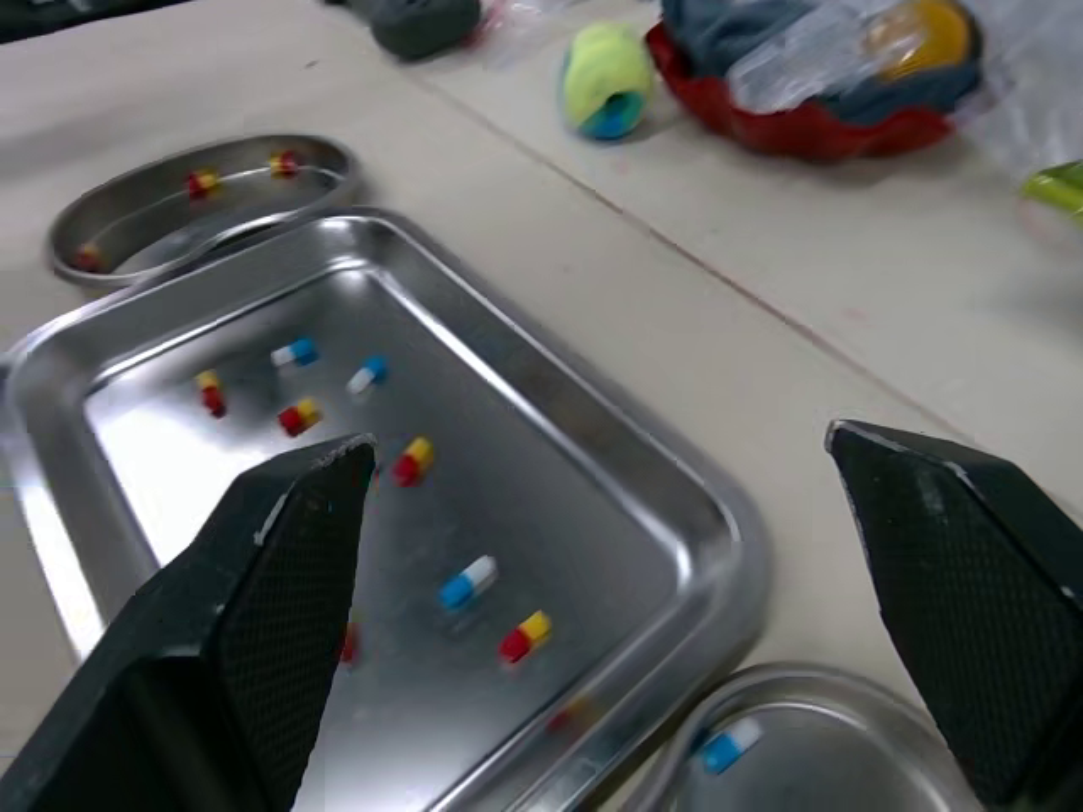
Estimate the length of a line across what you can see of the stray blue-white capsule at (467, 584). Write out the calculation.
Physical size ≈ 2.3 cm
Edges: (443, 603), (495, 564)
Apparent size = √((495 - 443)² + (603 - 564)²) = 65 px
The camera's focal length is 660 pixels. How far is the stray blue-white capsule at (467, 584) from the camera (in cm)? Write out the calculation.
Distance from the camera = focal length × physical size / apparent size = 660 × 2.3 / 65 = 23.4 cm
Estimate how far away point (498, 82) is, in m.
0.517
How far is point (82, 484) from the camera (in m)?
0.267
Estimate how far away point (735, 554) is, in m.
0.225
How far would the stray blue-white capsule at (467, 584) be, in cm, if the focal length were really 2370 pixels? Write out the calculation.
Distance from the camera = focal length × physical size / apparent size = 2370 × 2.3 / 65 = 83.9 cm
